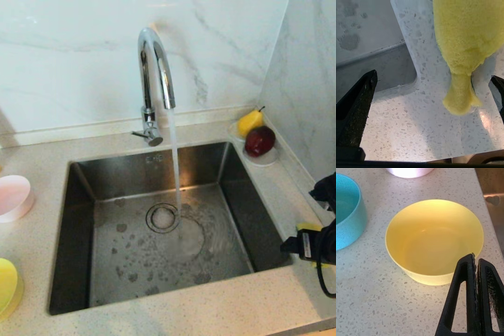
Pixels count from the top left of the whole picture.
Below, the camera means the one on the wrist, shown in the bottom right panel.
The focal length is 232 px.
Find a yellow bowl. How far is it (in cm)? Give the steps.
Position in the image: (434, 238)
Edges: (401, 269), (466, 207)
Apparent size = sqrt((466 - 401)**2 + (269 - 207)**2) = 90 px
Physical size ~ 12.0 cm
Depth = focal length * physical size / apparent size = 232 * 12.0 / 90 = 30.9 cm
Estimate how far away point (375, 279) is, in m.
0.304
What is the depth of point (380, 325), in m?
0.273
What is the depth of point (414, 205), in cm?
31.5
